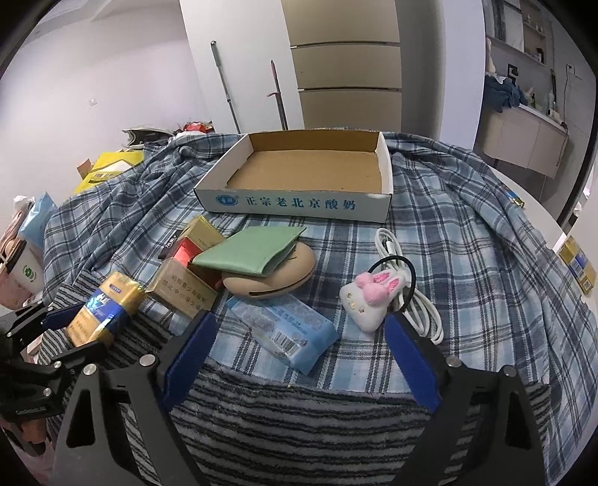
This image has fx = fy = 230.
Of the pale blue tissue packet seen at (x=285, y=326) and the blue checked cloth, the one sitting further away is the blue checked cloth.
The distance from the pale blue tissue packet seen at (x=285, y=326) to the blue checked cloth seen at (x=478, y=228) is 0.240 m.
